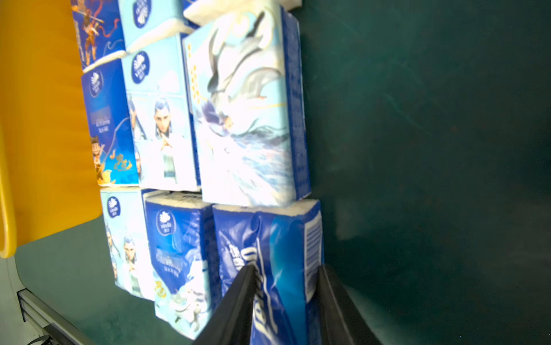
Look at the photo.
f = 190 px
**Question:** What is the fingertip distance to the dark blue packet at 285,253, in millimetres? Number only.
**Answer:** 27

